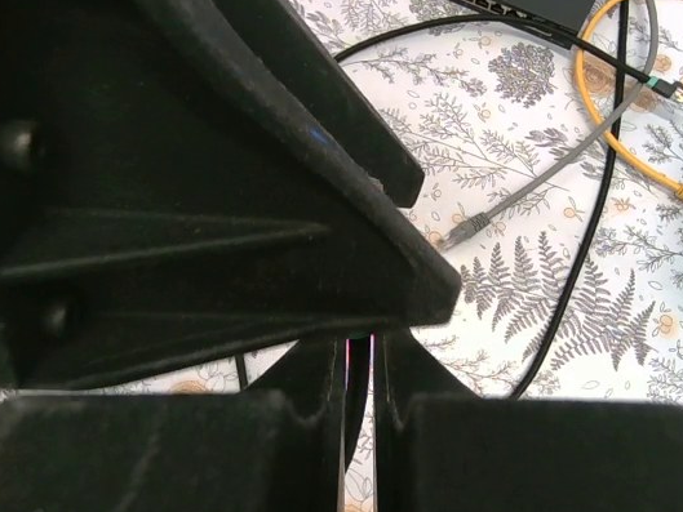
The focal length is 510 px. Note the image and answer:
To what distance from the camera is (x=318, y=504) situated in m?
0.06

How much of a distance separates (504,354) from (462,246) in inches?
3.40

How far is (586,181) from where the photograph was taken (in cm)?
39.4

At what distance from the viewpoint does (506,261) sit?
1.268 feet

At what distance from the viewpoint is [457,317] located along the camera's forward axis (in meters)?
0.38

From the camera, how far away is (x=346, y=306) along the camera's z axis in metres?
0.10

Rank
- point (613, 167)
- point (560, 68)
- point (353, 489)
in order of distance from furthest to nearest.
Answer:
point (560, 68)
point (613, 167)
point (353, 489)

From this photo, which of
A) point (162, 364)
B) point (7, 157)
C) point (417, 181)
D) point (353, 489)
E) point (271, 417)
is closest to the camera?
point (271, 417)

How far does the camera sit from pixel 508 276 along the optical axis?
384mm

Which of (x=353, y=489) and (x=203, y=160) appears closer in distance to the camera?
(x=203, y=160)

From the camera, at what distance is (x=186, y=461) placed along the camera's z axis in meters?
0.03

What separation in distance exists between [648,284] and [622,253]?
1.15 inches

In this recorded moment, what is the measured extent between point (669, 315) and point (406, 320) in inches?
13.93

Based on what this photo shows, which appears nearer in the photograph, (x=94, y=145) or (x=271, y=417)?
(x=271, y=417)

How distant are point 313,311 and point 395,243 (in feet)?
0.07

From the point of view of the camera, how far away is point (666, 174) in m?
0.39

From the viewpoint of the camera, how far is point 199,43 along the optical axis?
0.194 ft

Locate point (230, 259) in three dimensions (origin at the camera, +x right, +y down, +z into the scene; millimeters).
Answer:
(-19, 1, 86)

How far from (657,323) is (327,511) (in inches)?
14.91

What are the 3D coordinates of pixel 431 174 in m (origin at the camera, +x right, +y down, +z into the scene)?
(0.074, -0.066, 0.410)

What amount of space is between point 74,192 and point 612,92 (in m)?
0.45

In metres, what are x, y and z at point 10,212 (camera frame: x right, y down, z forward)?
(-0.044, -0.006, 0.069)

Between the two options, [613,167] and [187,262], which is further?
[613,167]
